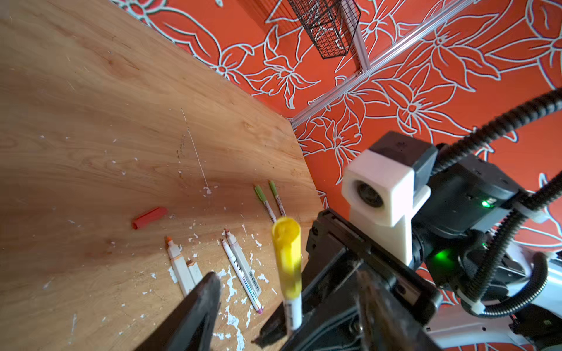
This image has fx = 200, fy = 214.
<question>Can you tell how far the yellow pen cap at (289, 243) is from the camera?</question>
<answer>83 mm</answer>
<question>By how much, and which way, is the yellow pen cap at (289, 243) off to the side of the gripper?</question>
<answer>right: 3 mm</answer>
<question>Is the red pen cap at (151, 216) less than 200 mm away from the gripper tips or not?</question>
<answer>no</answer>
<question>To aim at the yellow pen cap at (289, 243), must I shift up or down in what my camera sees?</question>
<answer>up</answer>
